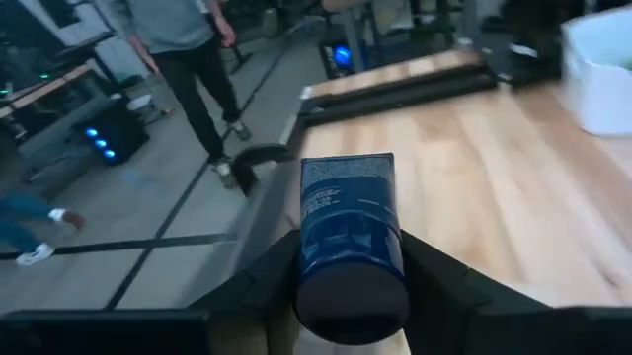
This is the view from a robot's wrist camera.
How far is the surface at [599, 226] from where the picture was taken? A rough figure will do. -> 0.26 meters
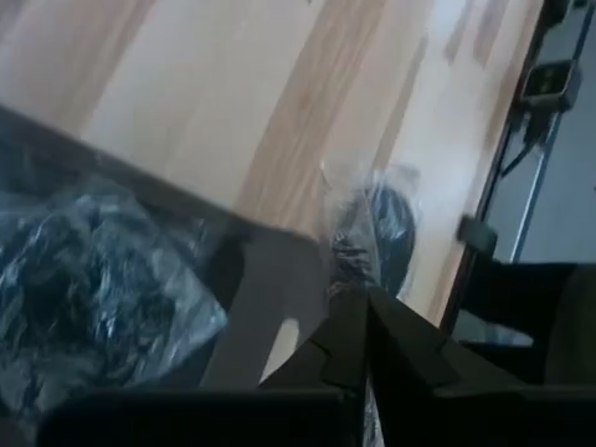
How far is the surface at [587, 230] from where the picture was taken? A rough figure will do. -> 2.18 meters
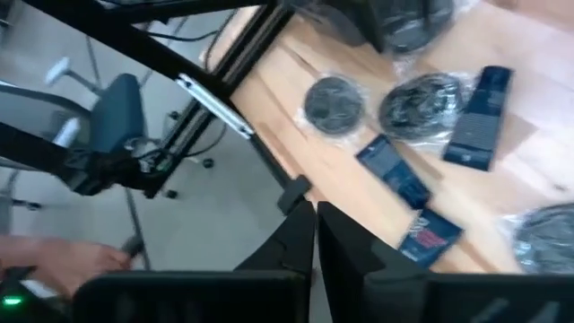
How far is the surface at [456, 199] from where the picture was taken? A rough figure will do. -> 0.30 meters
